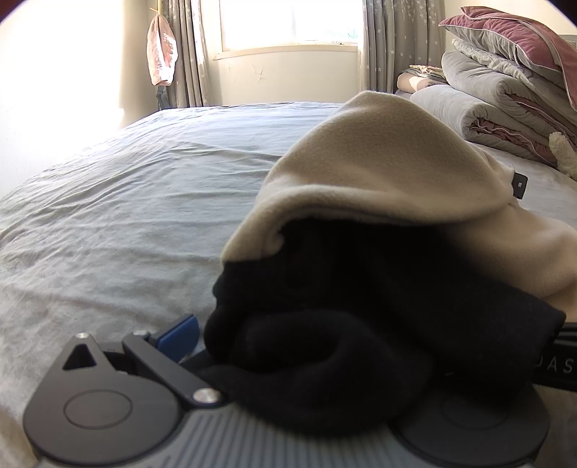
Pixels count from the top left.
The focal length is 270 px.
Between the spot at pixel x=275, y=77 and the spot at pixel x=294, y=422, the object deeper in the scene is the spot at pixel x=275, y=77.
The distance from the camera to the spot at pixel x=196, y=48 exceeds that to the spot at pixel x=399, y=244 by 1694 millimeters.
The depth at the spot at pixel x=216, y=84 is 2097 millimeters.
The spot at pixel x=321, y=356 lies at roughly 64 millimeters from the camera.
The depth at the spot at pixel x=419, y=268 is 80 millimeters.
